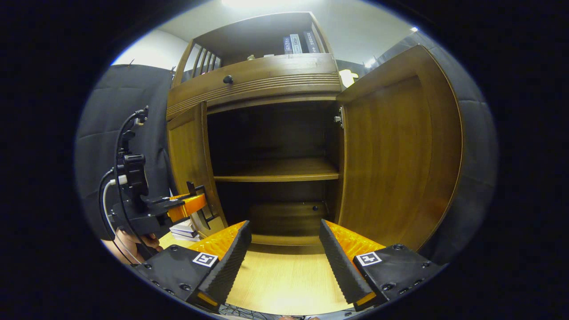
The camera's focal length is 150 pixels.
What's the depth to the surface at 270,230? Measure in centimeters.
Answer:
About 49.9 centimeters.
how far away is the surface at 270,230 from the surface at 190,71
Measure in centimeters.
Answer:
About 86.3 centimeters.
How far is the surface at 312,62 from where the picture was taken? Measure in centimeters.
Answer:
About 26.8 centimeters.
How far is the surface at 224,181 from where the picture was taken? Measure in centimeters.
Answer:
About 37.4 centimeters.
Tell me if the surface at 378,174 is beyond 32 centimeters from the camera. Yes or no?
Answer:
No.
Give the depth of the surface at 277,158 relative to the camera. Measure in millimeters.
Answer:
About 657 millimeters.
